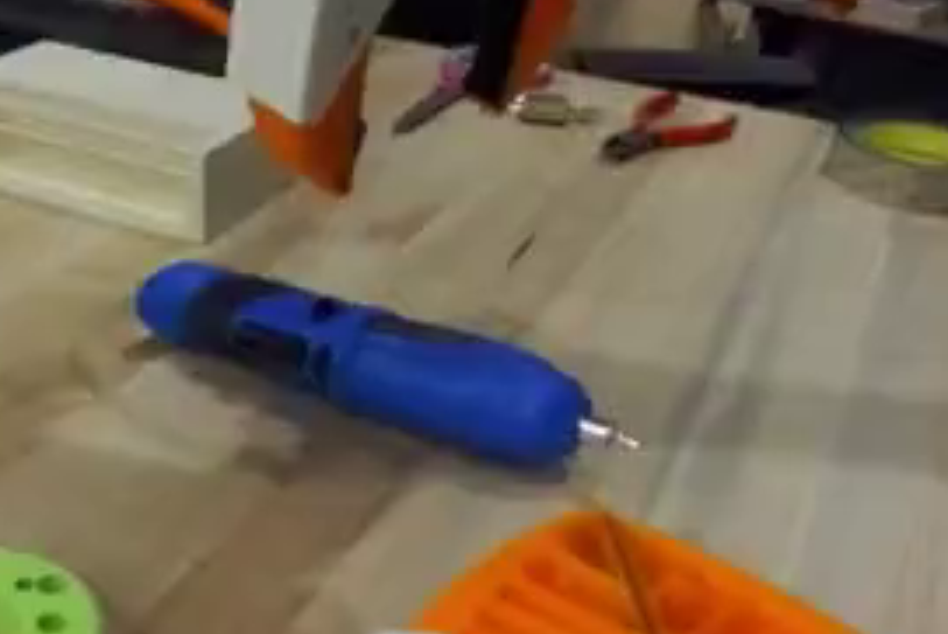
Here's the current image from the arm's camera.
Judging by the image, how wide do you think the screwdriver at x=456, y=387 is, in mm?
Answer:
around 43 millimetres
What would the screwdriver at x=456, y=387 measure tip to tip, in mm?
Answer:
around 223 millimetres
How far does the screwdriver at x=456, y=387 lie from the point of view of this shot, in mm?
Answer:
around 498 millimetres
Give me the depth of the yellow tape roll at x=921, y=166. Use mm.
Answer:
around 759 millimetres
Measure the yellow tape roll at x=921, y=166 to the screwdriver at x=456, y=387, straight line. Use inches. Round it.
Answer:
around 17 inches
